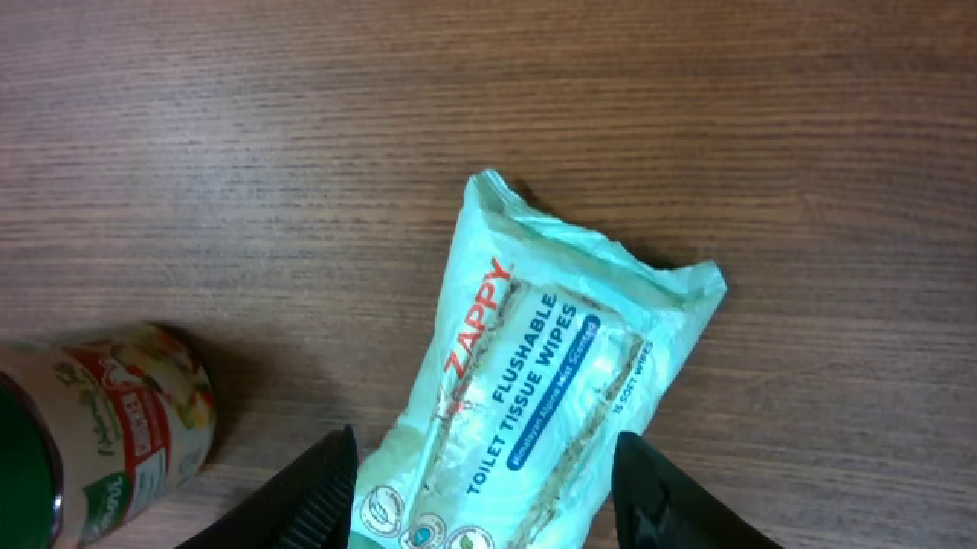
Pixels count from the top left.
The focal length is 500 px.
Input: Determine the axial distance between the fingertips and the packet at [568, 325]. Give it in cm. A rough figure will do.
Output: 4 centimetres
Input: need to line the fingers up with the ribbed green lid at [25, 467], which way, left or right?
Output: Left
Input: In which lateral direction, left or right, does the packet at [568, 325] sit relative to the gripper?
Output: Right
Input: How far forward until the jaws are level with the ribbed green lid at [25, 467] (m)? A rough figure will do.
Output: 0.01 metres
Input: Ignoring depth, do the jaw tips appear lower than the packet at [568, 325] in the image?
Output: Yes
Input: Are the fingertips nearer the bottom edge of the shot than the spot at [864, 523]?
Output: No
